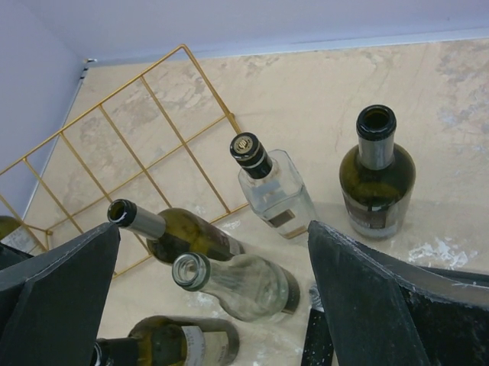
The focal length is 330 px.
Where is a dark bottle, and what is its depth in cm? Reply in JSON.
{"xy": [168, 339], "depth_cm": 35.8}
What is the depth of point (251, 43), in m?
0.720
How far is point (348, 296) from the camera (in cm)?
10.5
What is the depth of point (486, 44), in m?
0.523
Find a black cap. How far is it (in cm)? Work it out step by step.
Location: (377, 120)
Endpoints: (376, 104), (376, 140)
Span in pixels = 140 - 104 = 36 px
Actual span: about 2.9 cm
Depth = focal length * actual span / span in pixels = 330 * 2.9 / 36 = 26.6 cm
